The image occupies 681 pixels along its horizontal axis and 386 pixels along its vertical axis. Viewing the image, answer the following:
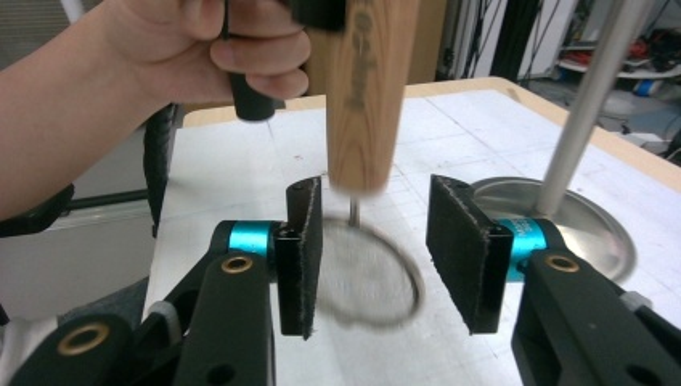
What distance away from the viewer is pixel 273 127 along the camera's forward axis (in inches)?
18.85

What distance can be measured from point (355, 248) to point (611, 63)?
220mm

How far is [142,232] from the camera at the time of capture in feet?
4.289

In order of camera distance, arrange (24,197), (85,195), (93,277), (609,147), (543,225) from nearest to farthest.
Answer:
(543,225)
(24,197)
(609,147)
(93,277)
(85,195)

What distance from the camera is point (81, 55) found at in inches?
7.62

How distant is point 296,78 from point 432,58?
1.998 m

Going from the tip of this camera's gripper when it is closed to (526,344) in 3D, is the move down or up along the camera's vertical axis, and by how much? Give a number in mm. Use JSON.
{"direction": "down", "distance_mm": 25}

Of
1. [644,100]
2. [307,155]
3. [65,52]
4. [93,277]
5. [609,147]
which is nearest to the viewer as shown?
[65,52]

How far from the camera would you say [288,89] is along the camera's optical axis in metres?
0.190

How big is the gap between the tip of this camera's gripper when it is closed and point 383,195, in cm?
24.4

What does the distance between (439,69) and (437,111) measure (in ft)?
5.874

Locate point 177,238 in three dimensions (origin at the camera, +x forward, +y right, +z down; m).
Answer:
(0.307, -0.143, 0.041)

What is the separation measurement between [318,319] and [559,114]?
1.663 feet

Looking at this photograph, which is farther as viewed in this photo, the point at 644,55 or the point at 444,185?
the point at 644,55

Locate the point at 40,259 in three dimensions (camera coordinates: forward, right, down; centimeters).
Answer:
(120.5, -104.1, 23.4)

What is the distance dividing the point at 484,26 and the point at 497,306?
1.351 meters

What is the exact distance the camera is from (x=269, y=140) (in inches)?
17.75

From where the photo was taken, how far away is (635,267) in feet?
0.898

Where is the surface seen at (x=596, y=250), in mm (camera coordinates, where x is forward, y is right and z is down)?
(283, 209, 47)

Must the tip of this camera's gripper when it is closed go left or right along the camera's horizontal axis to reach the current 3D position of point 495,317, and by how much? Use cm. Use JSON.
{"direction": "right", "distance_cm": 2.7}

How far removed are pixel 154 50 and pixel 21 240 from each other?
1561 millimetres

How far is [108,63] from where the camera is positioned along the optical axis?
19.4 cm

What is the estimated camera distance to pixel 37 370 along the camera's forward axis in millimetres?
45

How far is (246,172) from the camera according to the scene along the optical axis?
392 millimetres

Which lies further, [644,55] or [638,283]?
[644,55]

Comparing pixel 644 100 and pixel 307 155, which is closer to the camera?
pixel 307 155

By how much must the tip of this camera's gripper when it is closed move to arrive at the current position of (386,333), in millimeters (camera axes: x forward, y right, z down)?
(119, 22, 87)
